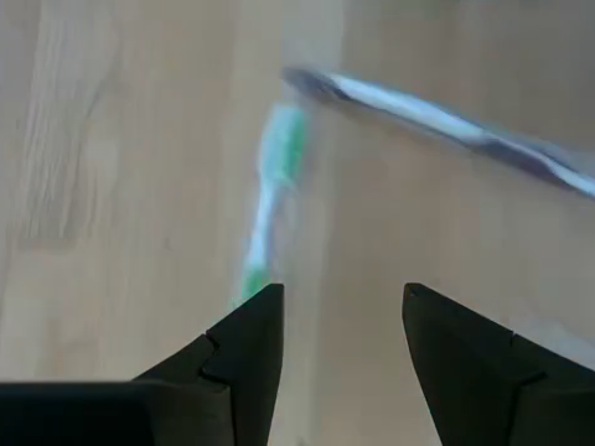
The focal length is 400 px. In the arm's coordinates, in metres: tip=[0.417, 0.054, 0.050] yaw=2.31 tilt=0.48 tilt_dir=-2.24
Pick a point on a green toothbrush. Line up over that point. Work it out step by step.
Green toothbrush: at (274, 186)
Going straight down, the gripper lands at: (341, 291)
Offset right in the picture ≈ -0.026 m
Offset up in the picture ≈ 0.041 m
Picture right, in the arm's axes = (cos(yaw), sin(yaw)) = (cos(2.31), sin(2.31)) = (-0.674, 0.739)
Picture up, in the arm's axes = (-sin(yaw), cos(yaw)) = (-0.739, -0.674)
Move = offset right * picture right + offset up * picture up = -0.026 * (-0.674, 0.739) + 0.041 * (-0.739, -0.674) = (-0.013, -0.047) m
Target = tip + move = (0.417, 0.054) + (-0.013, -0.047) = (0.404, 0.007) m
Distance to move = sqrt((-0.013)^2 + (-0.047)^2) = 0.049 m
Lined up already (within 0.02 m)? 0.049 >= 0.02, so no
